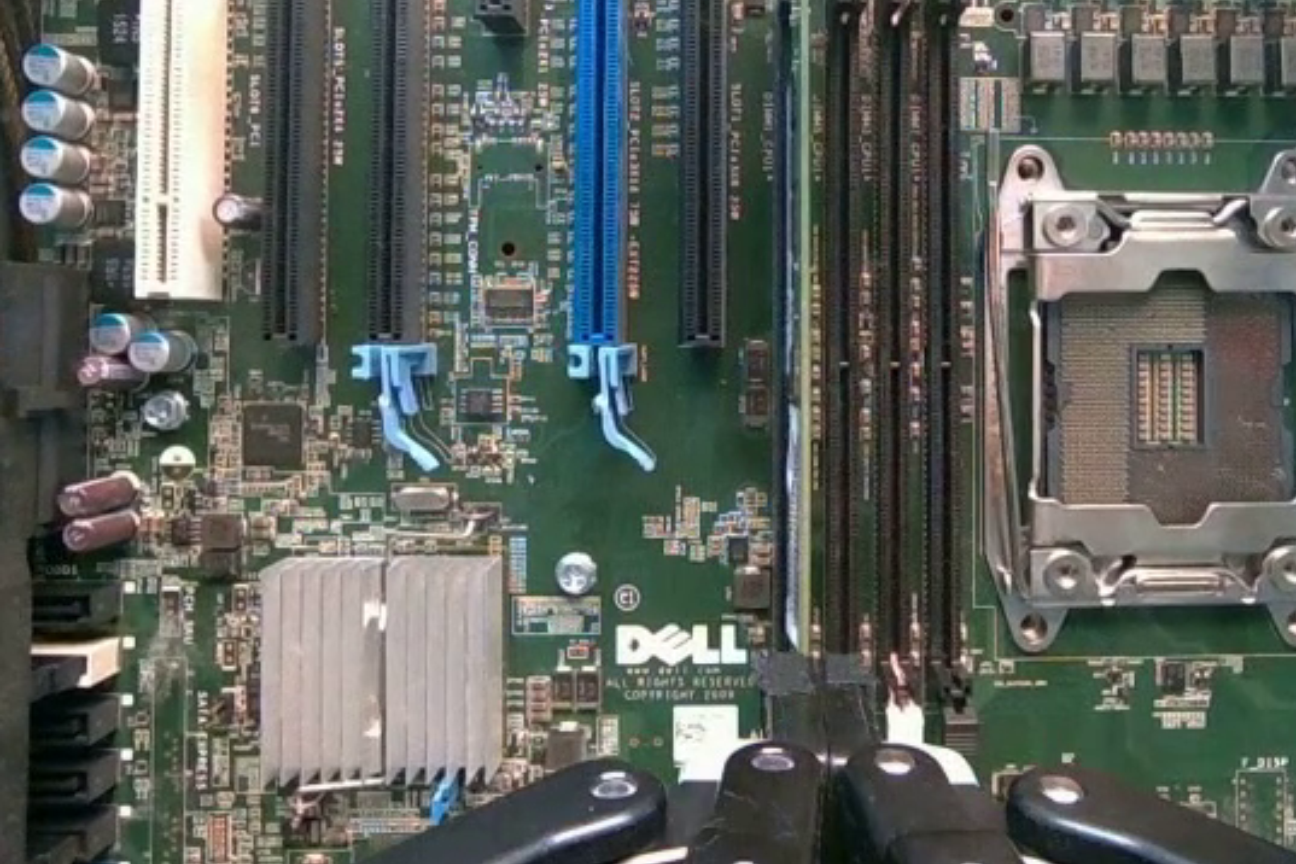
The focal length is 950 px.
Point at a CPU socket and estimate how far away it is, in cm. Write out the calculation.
Position in the image: (1171, 401)
Edges: (1167, 194), (1175, 606)
Apparent span = √((1175 - 1167)² + (606 - 194)²) = 412 px
True span ≈ 8.4 cm
Depth = focal length × true span / apparent span = 950 × 8.4 / 412 = 19.4 cm
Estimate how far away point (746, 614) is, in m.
0.193
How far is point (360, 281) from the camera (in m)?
0.193
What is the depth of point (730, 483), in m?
0.194
